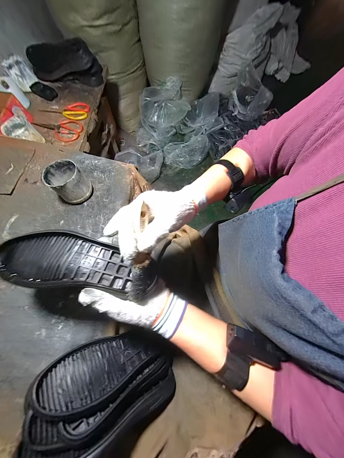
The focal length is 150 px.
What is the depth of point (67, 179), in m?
0.387
